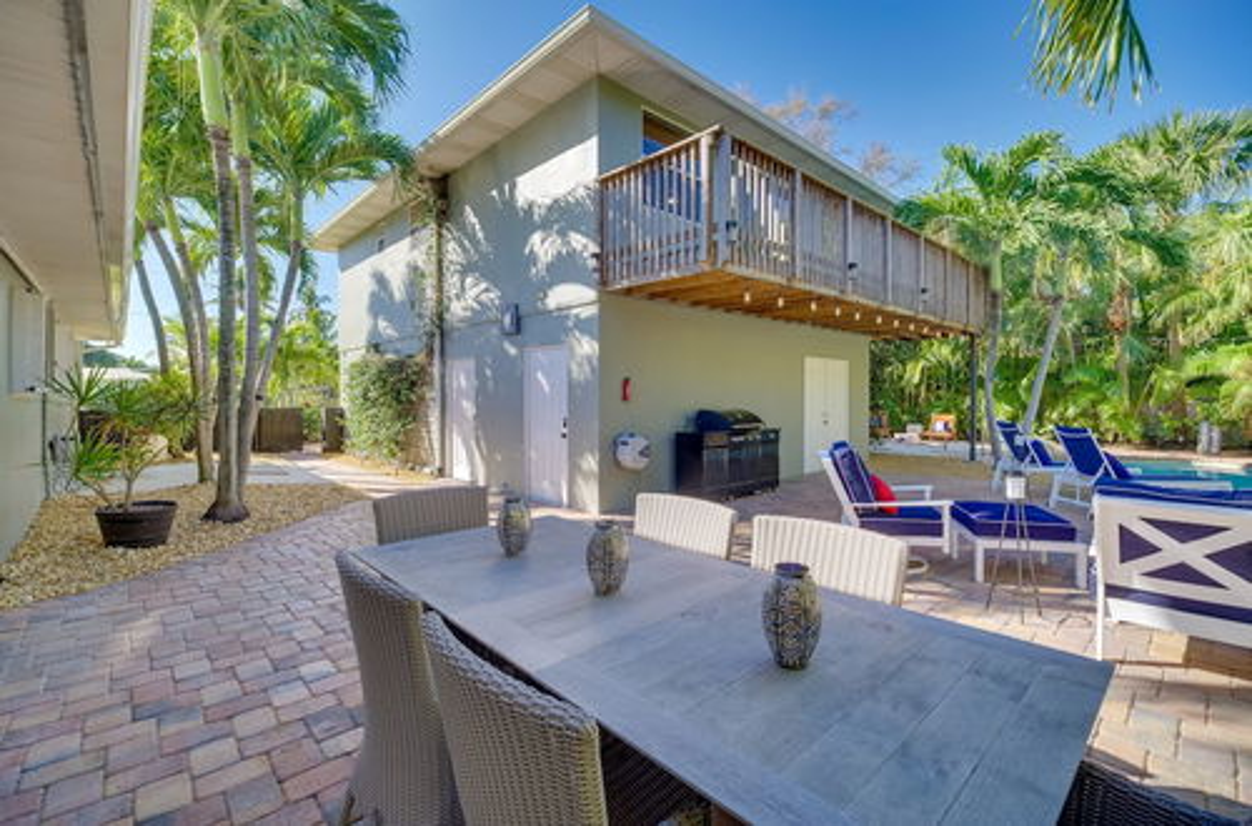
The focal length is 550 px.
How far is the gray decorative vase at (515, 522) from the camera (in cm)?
226.2
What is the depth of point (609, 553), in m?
1.83
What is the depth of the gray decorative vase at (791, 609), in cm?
135.2
